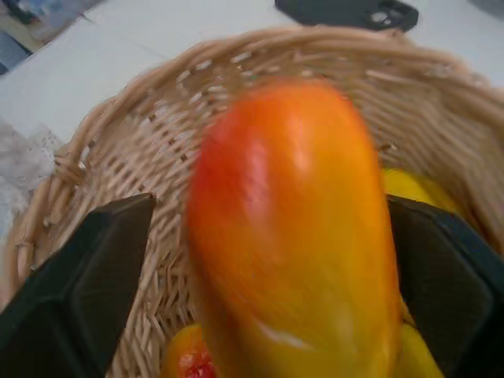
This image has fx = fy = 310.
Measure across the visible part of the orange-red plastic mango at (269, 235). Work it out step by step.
True span ~ 5.1 cm
Edges: (190, 243), (389, 223)
Span in the image = sqrt((389 - 190)**2 + (243 - 223)**2) = 200 px
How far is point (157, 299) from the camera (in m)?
0.165
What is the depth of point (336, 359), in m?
0.065
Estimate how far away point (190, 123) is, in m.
0.167
